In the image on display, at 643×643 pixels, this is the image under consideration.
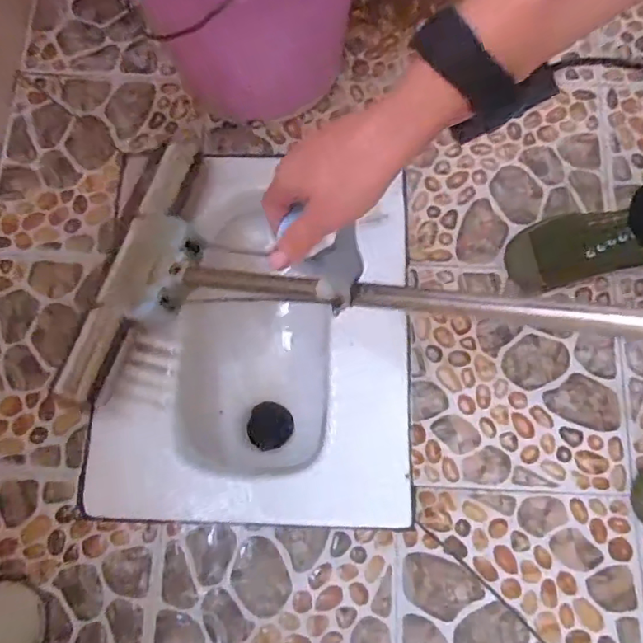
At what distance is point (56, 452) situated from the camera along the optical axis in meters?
0.72

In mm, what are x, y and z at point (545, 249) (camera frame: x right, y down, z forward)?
(300, -97, 723)

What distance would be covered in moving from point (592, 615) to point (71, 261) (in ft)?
2.76

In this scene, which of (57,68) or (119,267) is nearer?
(119,267)

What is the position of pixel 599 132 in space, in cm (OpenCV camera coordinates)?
(42.4, -28.9, 82.3)

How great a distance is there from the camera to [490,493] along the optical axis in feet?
2.31

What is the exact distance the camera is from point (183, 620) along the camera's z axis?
665 millimetres

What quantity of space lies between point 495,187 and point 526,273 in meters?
0.15

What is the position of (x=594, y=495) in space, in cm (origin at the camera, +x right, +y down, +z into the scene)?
(35.4, 22.5, 69.9)

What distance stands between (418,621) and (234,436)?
39.9 cm

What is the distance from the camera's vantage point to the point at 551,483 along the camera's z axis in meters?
0.70

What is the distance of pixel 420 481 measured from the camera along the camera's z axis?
0.71 meters

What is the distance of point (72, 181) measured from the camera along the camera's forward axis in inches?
32.14

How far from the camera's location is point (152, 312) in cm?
67.0

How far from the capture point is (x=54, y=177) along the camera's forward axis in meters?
0.82

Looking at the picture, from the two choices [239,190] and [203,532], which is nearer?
[203,532]

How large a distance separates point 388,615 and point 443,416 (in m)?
0.25

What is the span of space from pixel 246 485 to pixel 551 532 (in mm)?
395

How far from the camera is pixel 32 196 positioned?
80.6 cm

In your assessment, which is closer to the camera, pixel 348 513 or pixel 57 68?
pixel 348 513

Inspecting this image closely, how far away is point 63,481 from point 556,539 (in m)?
0.64
